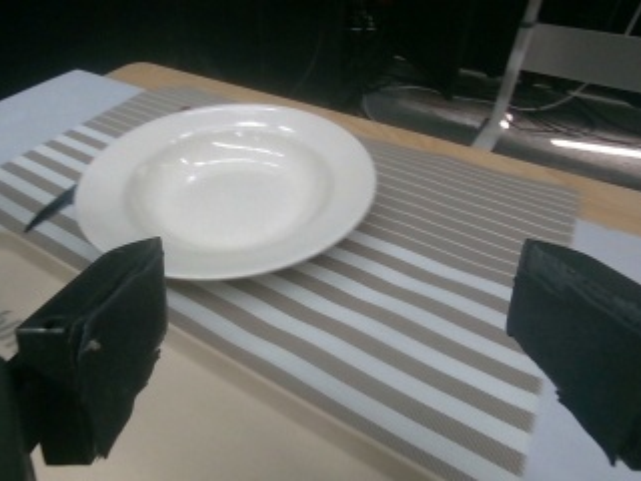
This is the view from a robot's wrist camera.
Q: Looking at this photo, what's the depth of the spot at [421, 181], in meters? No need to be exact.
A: The spot at [421, 181] sits about 0.37 m away.
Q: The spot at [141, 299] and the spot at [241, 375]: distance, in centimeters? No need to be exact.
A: Roughly 16 cm in a straight line.
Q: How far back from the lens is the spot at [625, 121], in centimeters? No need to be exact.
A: 174 cm, roughly.
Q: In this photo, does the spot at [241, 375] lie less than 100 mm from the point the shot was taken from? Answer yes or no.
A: No.
